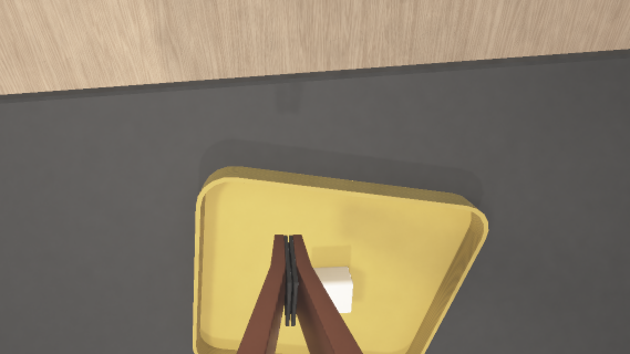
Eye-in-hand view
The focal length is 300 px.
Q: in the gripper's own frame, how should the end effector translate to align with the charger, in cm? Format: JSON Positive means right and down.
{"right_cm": 3.9, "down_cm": 6.1}
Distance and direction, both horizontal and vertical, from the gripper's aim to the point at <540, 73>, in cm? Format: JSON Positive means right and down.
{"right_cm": 14.8, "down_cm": -7.8}
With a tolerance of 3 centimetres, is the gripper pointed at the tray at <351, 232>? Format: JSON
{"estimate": false}
